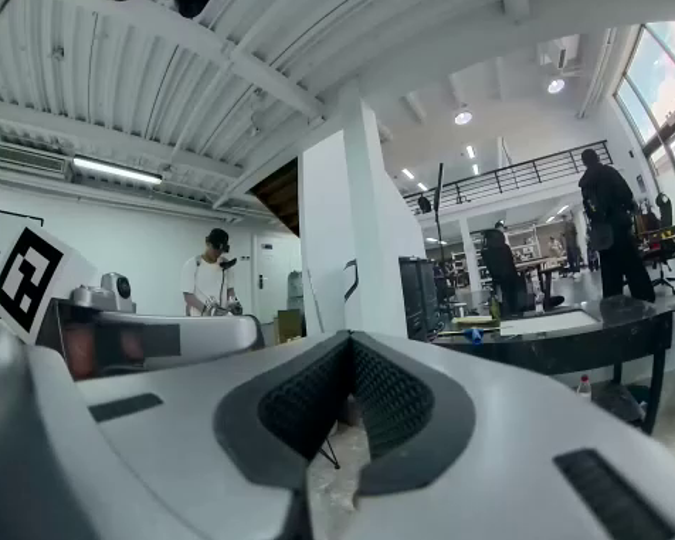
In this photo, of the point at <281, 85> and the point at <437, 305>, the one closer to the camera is the point at <281, 85>.
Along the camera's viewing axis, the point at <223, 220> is 4.34 m out.
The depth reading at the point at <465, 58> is 0.96 m.
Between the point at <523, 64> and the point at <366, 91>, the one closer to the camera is the point at <366, 91>.
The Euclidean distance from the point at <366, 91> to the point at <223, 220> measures 4.03 m.
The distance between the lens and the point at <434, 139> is 6.15 m.
